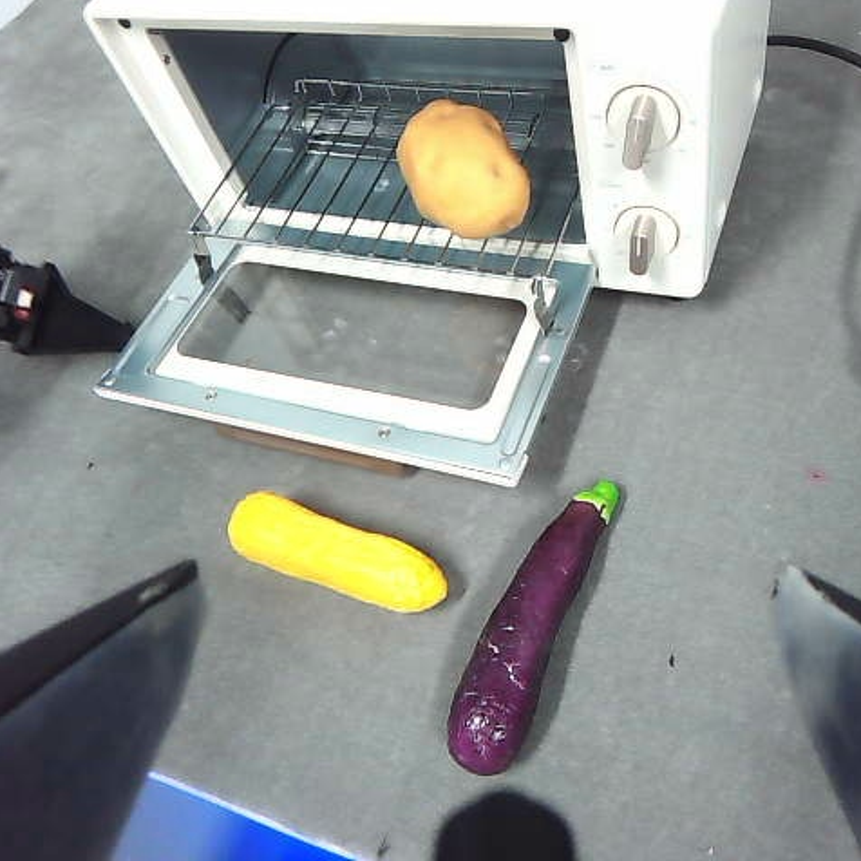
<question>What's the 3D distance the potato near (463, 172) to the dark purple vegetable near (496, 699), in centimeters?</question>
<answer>27.3 centimeters</answer>
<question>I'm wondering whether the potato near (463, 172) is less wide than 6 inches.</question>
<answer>yep</answer>
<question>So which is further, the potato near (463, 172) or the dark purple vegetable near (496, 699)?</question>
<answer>the potato</answer>
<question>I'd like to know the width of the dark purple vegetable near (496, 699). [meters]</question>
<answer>0.032 meters</answer>
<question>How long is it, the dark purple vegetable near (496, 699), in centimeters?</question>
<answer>14.7 centimeters</answer>
